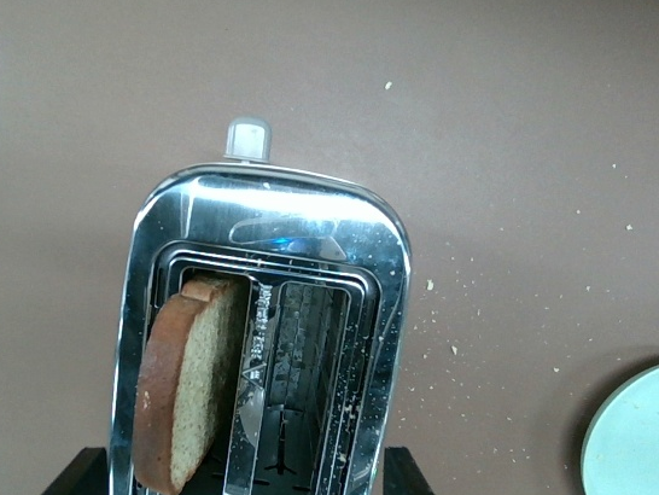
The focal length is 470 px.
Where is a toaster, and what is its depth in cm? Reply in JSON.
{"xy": [279, 489], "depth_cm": 28.9}
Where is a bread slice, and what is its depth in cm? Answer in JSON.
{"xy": [191, 360], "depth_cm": 21.9}
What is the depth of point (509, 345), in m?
0.431
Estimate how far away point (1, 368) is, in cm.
44.6
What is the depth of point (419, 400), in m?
0.442
